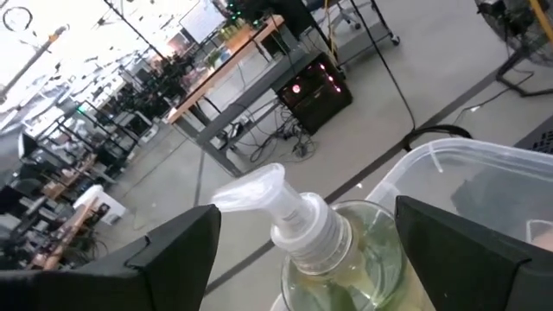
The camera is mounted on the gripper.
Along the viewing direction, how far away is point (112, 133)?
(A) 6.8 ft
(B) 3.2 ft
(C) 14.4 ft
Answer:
(C) 14.4 ft
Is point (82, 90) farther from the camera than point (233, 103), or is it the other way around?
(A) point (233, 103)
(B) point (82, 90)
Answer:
(B) point (82, 90)
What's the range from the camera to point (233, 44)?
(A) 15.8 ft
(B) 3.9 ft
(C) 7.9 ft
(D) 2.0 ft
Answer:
(C) 7.9 ft
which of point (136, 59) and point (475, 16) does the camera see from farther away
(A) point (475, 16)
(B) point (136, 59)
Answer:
(B) point (136, 59)
